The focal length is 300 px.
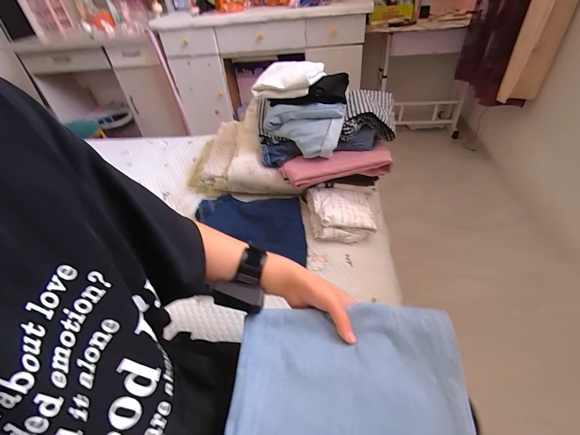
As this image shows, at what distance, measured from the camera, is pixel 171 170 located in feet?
3.390

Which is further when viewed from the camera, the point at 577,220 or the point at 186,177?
the point at 577,220

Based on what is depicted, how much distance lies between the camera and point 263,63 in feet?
5.656

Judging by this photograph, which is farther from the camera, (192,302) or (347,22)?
(347,22)

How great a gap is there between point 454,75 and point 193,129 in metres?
1.537

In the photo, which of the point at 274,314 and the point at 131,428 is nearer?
the point at 131,428

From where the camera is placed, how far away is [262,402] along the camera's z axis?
340 millimetres

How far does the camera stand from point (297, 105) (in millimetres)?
726

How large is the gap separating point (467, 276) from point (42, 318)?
4.017 ft

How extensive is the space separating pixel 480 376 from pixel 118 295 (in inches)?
41.11

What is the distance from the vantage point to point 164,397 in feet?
0.917

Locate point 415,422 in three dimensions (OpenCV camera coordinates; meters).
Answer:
(0.132, 0.215, 0.312)

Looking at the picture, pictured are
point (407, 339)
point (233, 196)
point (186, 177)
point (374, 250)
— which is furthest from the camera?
point (186, 177)

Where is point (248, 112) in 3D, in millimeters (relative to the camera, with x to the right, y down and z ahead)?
(-131, -328, 927)

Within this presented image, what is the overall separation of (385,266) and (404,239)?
2.258 ft

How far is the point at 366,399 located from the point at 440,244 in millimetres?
1010

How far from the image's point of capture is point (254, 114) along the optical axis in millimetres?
916

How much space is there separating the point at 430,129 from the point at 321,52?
0.870 m

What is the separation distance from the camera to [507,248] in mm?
1236

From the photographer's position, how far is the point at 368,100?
0.751 m

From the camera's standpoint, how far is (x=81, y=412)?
0.207m

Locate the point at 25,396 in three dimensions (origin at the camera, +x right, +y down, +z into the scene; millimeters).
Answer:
(-157, 106, 176)

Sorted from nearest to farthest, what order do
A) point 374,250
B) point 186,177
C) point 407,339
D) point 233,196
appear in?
point 407,339 < point 374,250 < point 233,196 < point 186,177
